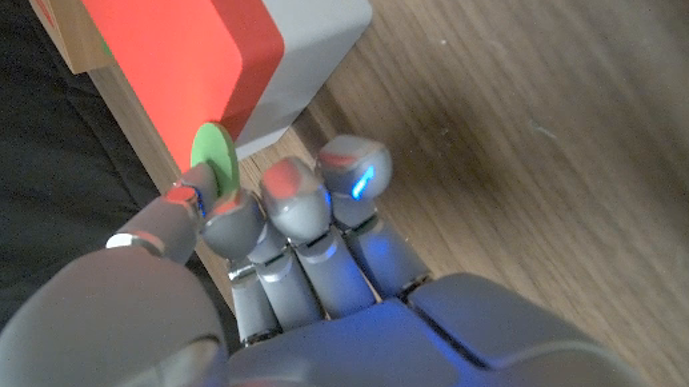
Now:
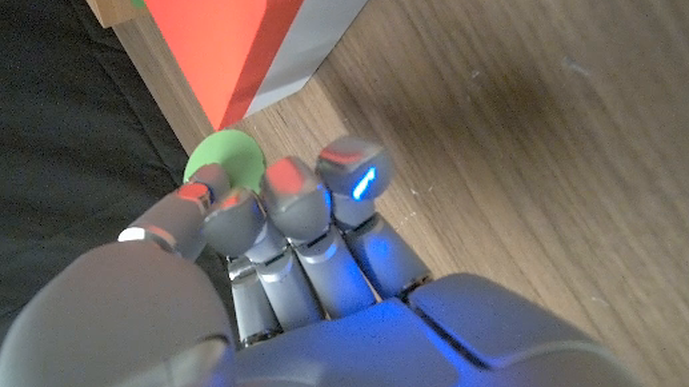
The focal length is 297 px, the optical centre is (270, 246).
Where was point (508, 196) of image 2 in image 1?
[485, 249]
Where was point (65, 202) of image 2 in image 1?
[27, 246]
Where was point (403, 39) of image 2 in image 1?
[372, 96]
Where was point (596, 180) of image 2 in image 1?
[571, 237]
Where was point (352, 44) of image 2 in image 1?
[324, 100]
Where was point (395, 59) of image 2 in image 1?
[365, 114]
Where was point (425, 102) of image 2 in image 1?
[397, 155]
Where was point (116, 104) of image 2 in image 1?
[88, 146]
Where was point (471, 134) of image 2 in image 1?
[444, 187]
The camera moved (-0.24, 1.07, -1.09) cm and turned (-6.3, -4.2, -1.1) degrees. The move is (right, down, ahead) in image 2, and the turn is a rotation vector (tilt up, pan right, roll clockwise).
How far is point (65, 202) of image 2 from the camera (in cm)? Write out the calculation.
Same point in image 1: (27, 246)
Lens distortion: small
With the camera's turn undone = (27, 246) rotated by (6.3, 4.2, 1.1) degrees = (60, 210)
Shift in y = 210 - 202 = 8 px, too small to triangulate
Depth ~ 60.1 cm
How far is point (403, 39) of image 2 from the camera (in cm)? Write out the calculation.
Same point in image 1: (372, 96)
Lens distortion: small, but non-square pixels can throw off triangulation
Depth ~ 15.2 cm
